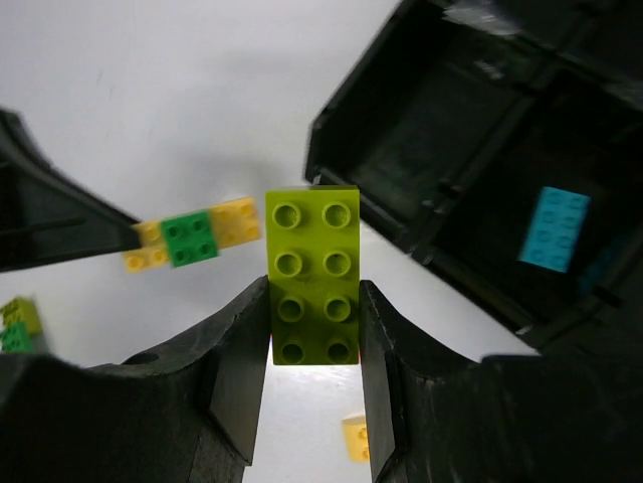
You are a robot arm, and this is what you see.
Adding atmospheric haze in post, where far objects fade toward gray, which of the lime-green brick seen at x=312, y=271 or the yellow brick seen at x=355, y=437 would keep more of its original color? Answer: The lime-green brick
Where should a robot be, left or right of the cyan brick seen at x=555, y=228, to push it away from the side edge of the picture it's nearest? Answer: Right
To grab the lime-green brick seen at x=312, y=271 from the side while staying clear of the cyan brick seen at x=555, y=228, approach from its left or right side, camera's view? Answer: Left
